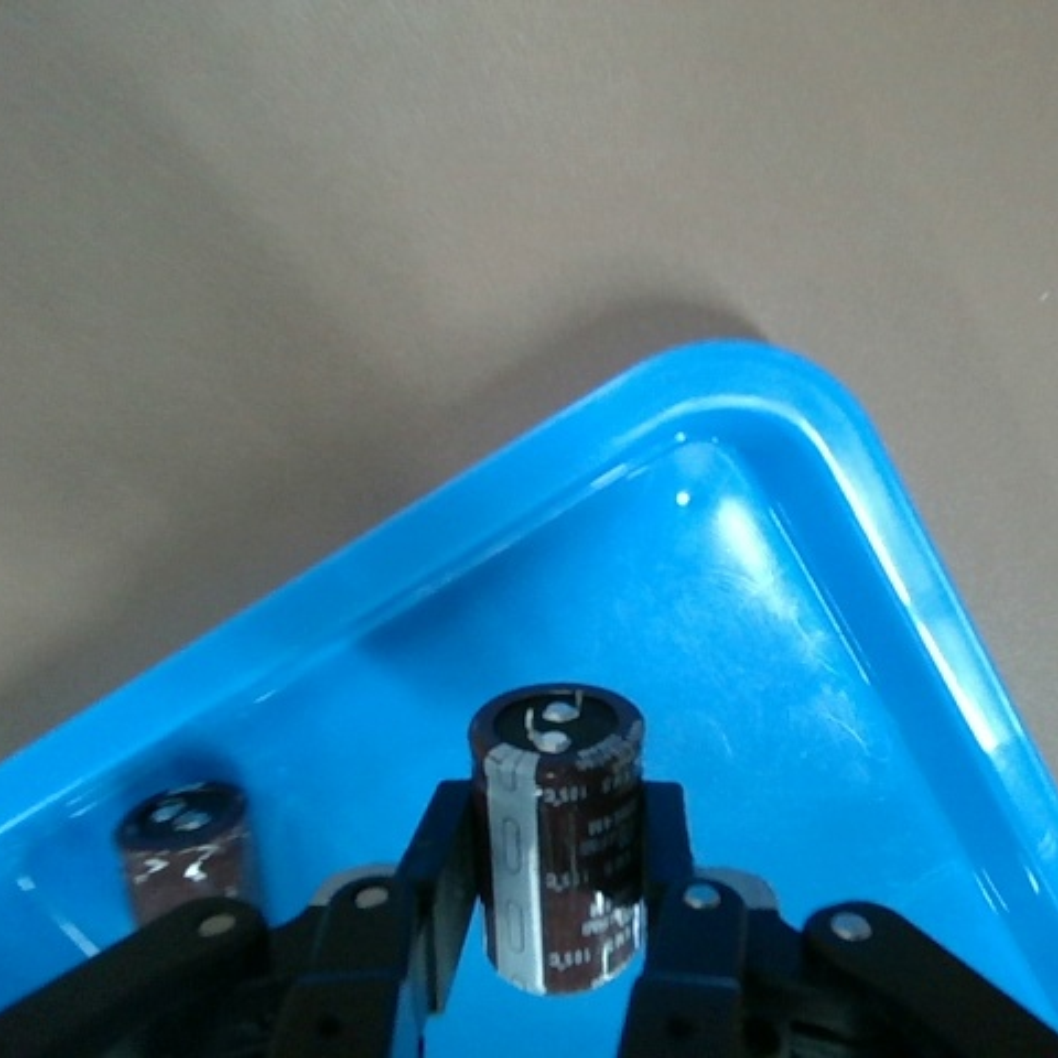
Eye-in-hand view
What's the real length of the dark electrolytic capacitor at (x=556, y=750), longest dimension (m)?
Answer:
Somewhere around 0.051 m.
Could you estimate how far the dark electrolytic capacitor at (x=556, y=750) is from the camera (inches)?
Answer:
It's roughly 5.4 in from the lens.
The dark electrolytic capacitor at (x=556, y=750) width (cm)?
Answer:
That'd be about 2.7 cm.
